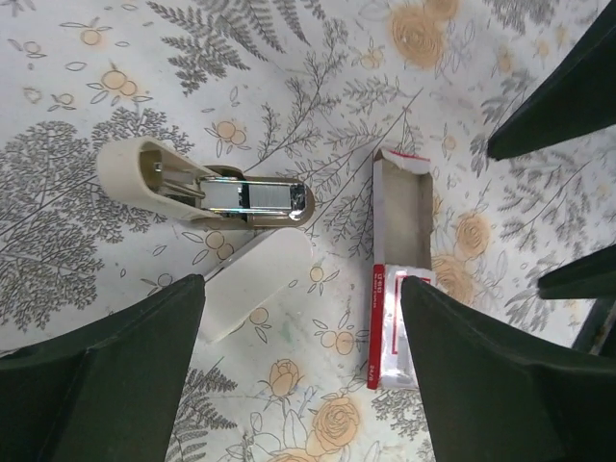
- range the spot at (x=75, y=129) to the stapler at (x=241, y=197): 0.09m
- which nearer the spot at (x=585, y=22) vs the stapler at (x=241, y=197): the stapler at (x=241, y=197)
- the spot at (x=513, y=352) z distance from camera: 0.08m
- the spot at (x=522, y=271) behind the spot at (x=220, y=446) (depth): 0.08m
- excess range of the spot at (x=164, y=272) relative to the spot at (x=595, y=111): 0.04m
